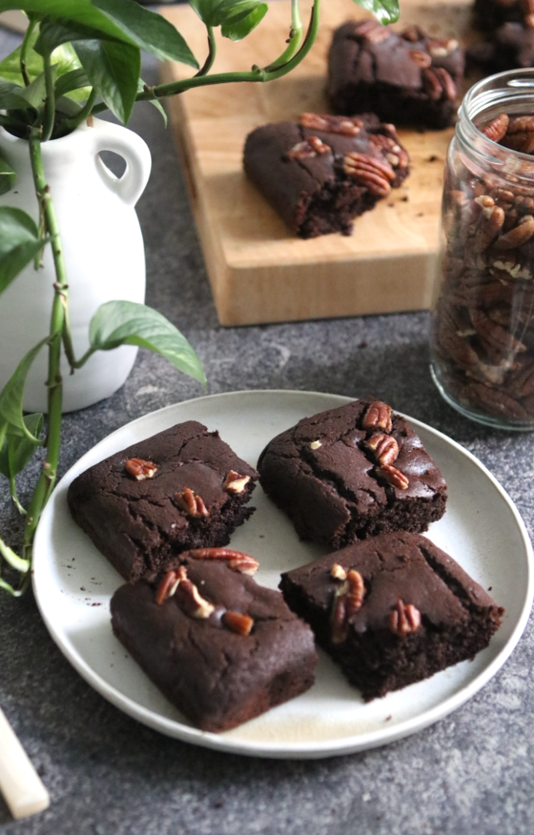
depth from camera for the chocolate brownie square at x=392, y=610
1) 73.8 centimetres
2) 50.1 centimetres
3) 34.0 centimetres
2
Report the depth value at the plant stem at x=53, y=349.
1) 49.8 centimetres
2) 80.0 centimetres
1
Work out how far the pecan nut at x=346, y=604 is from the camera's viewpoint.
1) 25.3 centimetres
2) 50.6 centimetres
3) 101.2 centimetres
2
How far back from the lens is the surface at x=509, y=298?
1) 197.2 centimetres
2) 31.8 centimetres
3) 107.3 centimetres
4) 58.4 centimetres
4
